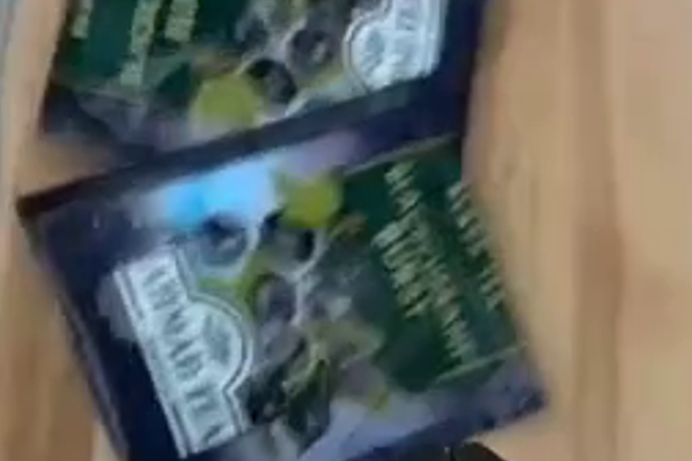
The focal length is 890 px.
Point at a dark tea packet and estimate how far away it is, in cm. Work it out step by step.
Position in the image: (273, 262)
Edge pixels: (92, 383), (484, 240)
Apparent size = √((484 − 92)² + (383 − 240)²) = 417 px
Actual size ≈ 7.8 cm
Depth = focal length × actual size ÷ apparent size = 890 × 7.8 ÷ 417 = 16.6 cm
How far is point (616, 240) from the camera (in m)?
0.18
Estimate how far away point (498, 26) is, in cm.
18.5
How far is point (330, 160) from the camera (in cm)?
16.7
